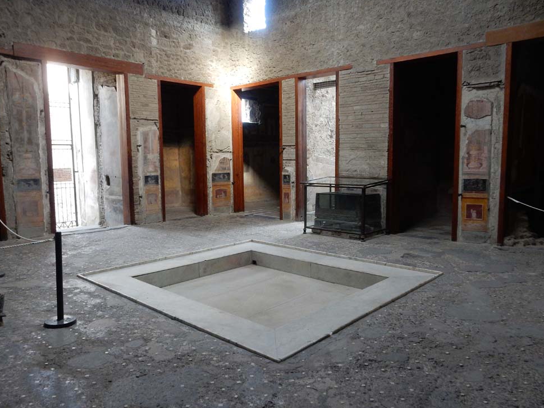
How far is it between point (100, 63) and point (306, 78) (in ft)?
13.4

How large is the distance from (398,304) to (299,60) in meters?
6.27

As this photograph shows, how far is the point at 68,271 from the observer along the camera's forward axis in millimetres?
5432

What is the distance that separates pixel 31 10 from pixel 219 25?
412 centimetres

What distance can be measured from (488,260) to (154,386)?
15.5ft

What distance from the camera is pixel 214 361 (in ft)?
9.95

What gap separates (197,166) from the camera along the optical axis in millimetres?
10365

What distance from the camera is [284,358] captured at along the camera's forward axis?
9.93ft

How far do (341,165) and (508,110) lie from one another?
2978 millimetres

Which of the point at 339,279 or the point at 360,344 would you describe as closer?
the point at 360,344

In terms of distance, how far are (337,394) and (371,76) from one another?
6.42 meters

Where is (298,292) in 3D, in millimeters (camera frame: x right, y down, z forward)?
(343, 1127, 5518)

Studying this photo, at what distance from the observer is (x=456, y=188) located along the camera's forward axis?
6993 mm

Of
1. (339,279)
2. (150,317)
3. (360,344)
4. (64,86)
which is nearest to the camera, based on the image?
(360,344)

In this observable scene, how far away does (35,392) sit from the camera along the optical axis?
8.72 ft

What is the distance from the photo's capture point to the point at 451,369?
2885mm

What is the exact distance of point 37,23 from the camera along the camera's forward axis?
7.52 meters

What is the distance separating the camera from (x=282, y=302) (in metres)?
5.19

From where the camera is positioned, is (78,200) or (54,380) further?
(78,200)

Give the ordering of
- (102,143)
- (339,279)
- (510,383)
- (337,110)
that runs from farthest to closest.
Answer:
(102,143)
(337,110)
(339,279)
(510,383)

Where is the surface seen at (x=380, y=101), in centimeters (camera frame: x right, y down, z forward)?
(194, -184, 777)

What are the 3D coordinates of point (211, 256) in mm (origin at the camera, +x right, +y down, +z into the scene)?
(-880, 766, 6307)

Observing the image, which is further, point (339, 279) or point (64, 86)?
point (64, 86)
